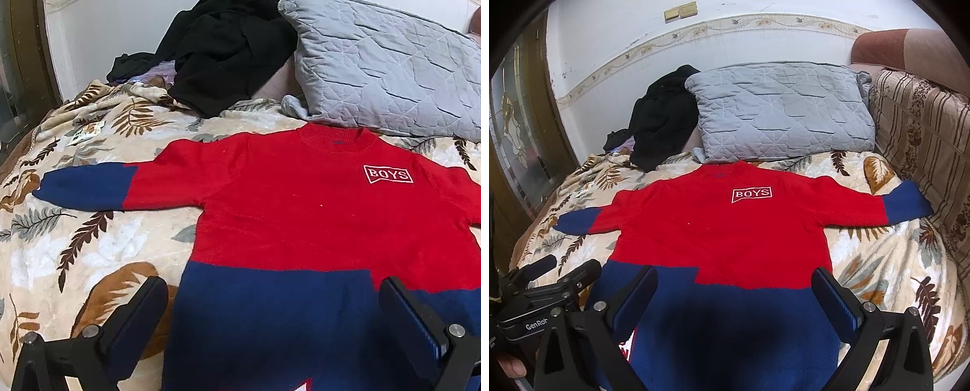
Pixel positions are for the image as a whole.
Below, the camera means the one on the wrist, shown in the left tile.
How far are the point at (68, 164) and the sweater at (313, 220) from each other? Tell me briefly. Estimated: 485 millimeters.
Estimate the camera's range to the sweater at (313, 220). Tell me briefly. Its depth is about 301 millimeters.
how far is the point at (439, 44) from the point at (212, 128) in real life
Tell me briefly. Estimated: 613 millimeters.
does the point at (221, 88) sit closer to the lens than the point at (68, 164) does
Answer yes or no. no
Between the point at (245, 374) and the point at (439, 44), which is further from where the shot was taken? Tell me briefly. My answer is the point at (439, 44).
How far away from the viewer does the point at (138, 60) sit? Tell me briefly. The depth is 795 millimeters.
